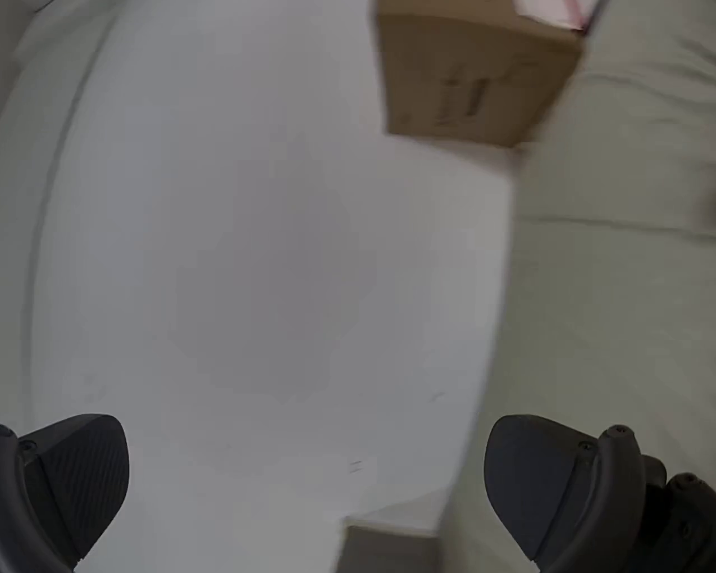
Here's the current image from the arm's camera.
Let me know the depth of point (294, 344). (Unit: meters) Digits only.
1.166
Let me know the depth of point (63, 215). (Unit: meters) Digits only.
1.352
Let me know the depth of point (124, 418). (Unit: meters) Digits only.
1.282
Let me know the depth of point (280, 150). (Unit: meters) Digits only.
1.182
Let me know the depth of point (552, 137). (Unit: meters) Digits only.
0.639
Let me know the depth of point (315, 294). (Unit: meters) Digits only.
1.158
